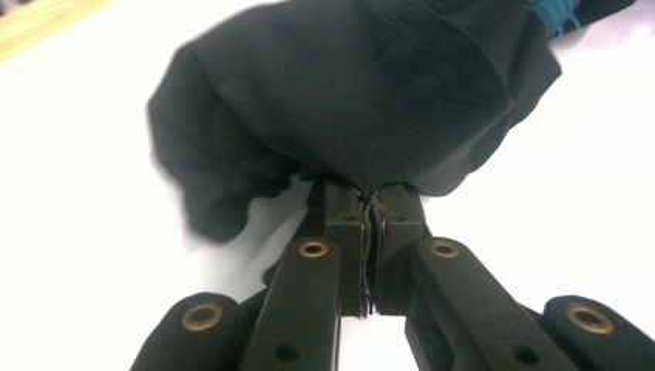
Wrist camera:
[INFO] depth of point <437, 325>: 6 cm
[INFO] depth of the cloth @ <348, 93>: 10 cm
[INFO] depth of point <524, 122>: 22 cm
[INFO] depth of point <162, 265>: 18 cm
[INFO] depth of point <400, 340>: 16 cm
